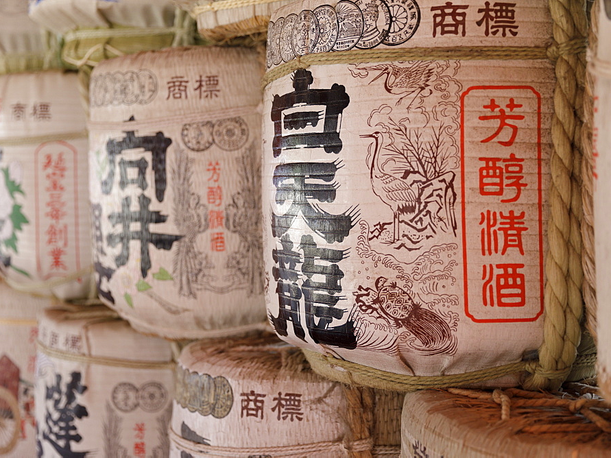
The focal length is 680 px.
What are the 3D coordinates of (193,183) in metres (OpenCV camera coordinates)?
(-0.17, -0.07, 1.02)

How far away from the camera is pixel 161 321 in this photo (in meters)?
1.07

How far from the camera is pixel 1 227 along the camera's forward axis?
4.41 ft

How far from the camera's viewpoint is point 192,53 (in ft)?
3.39

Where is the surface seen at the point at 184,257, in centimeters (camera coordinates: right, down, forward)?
(-18, 4, 103)

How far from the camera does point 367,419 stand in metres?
0.88

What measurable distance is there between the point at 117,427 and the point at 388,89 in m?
0.81

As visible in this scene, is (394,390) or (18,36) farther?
(18,36)

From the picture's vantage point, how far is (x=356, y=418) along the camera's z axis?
875mm

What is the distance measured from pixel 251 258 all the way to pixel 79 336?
396mm

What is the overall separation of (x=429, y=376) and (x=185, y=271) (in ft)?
1.42

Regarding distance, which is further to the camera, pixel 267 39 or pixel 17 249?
pixel 17 249

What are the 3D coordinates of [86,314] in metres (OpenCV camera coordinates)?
(-0.42, 0.16, 1.31)

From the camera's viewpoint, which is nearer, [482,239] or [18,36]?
[482,239]

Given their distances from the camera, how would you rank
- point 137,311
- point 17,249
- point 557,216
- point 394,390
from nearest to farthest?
point 557,216 → point 394,390 → point 137,311 → point 17,249

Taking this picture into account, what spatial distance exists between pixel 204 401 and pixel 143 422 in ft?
1.01

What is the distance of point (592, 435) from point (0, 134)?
1188mm

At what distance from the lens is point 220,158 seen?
3.33 feet

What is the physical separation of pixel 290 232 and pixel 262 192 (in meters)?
0.13

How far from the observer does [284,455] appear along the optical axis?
89 centimetres

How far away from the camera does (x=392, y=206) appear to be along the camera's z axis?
697mm

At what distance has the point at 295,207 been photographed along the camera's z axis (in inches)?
30.3

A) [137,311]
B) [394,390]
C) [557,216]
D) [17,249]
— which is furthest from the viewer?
[17,249]
